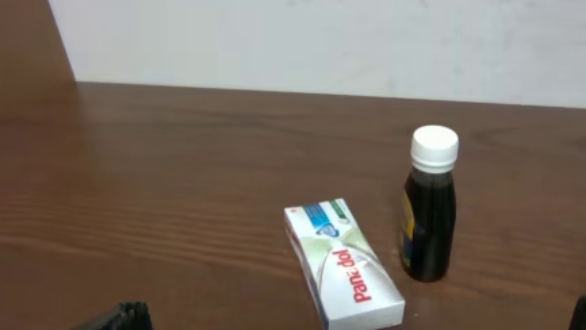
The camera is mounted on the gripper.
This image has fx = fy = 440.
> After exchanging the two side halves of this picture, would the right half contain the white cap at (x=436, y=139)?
no
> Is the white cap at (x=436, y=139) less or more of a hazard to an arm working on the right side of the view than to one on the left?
more
